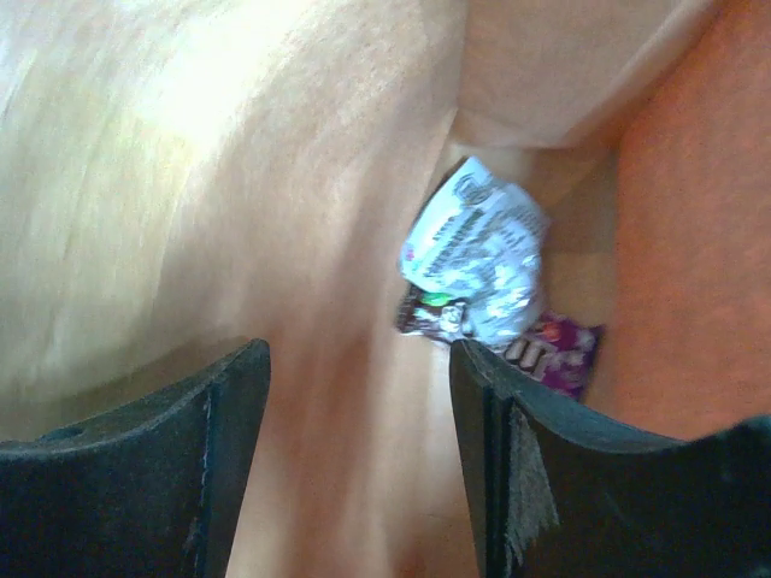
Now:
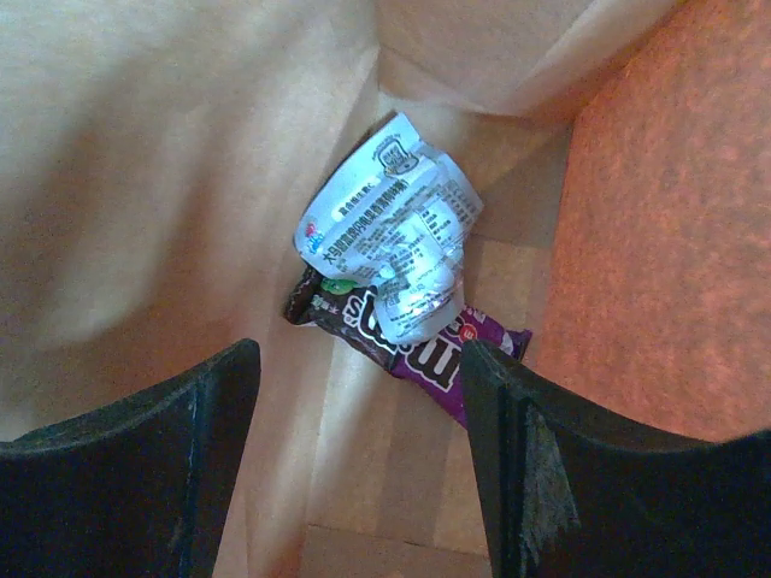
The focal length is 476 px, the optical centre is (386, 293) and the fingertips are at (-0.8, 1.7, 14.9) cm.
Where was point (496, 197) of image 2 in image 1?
[560, 214]
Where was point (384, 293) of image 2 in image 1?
[475, 301]
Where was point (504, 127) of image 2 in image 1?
[560, 156]
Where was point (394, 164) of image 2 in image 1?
[471, 197]
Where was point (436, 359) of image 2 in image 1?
[523, 354]
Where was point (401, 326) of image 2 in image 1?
[491, 328]
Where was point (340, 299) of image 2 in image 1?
[439, 309]
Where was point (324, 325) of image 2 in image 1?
[428, 333]
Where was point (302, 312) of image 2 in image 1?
[408, 323]
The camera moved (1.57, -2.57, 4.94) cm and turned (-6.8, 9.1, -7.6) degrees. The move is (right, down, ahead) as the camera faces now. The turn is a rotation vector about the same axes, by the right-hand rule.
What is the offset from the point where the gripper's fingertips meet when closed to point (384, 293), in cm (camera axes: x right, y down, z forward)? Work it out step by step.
In image 1: (475, 301)
Lens distortion: small
Without the rotation = (475, 301) rotated by (6.8, -9.1, 7.6) degrees = (401, 251)
Shift in y = 251 − 293 = -42 px
Pixels from centre = 251 − 293 = -42 px
Depth = (focal length × move down − pixels from centre × move ahead) ÷ shift = (476 × (-2.57) − (-42) × 4.94) ÷ (-42) = (-1223.32 − (-207.48)) ÷ (-42) = -1015.84 ÷ (-42) = 24.2 cm
Right of the camera = (x − centre x) × depth ÷ focal length = (384 − 386) × 24.2 ÷ 476 = -0.1 cm
Down from the camera = (y − centre y) × depth ÷ focal length = (293 − 293) × 24.2 ÷ 476 = 0.0 cm
Offset = (right, down, depth) − fingertips = (-0.1, 0.0, 24.2) − (-0.8, 1.7, 14.9) = (0.7, -1.7, 9.3) cm
Between the fingers? no
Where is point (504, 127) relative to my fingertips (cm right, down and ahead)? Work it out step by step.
In image 1: (560, 156)
Lens distortion: small
Without the rotation = (560, 156) rotated by (6.8, -9.1, 7.6) degrees = (503, 120)
Shift in y = 120 − 127 = -7 px, too small to triangulate
Depth by eye ≈ 26.6 cm
Right of the camera = (x − centre x) × depth ÷ focal length = (504 − 386) × 26.6 ÷ 476 = 6.6 cm
Down from the camera = (y − centre y) × depth ÷ focal length = (127 − 293) × 26.6 ÷ 476 = -9.3 cm
Offset = (right, down, depth) − fingertips = (6.6, -9.3, 26.6) − (-0.8, 1.7, 14.9) = (7.4, -11.0, 11.7) cm
Between the fingers? no
